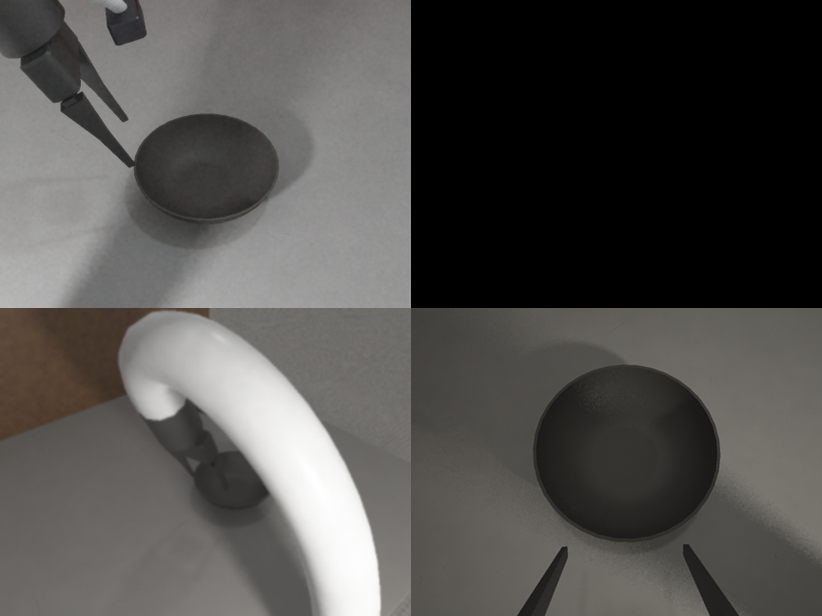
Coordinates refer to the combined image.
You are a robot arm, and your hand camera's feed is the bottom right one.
Of the spot at 610,461 and the spot at 705,359, the more remote from the camera is the spot at 705,359.
Of the bowl at 626,453 and the spot at 679,316, the more remote from the camera is the spot at 679,316.
Of the spot at 503,597 and the spot at 500,341, the more remote from the camera is the spot at 500,341.
The spot at 550,524 lies at roughly two hundred thirty-seven millimetres from the camera.
